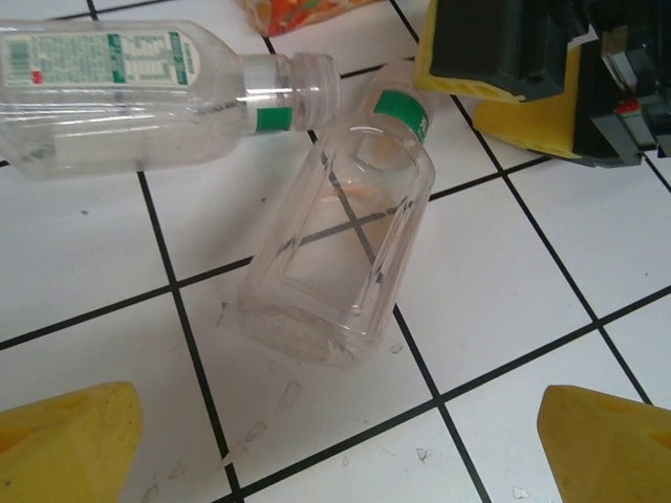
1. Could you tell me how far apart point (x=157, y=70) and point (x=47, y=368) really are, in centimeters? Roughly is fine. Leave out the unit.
14
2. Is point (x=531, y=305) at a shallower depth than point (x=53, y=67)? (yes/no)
no
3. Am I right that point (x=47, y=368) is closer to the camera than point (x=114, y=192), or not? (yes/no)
yes
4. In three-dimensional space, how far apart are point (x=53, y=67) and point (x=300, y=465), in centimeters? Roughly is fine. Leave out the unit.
20
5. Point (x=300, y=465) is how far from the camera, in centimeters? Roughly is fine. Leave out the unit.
18
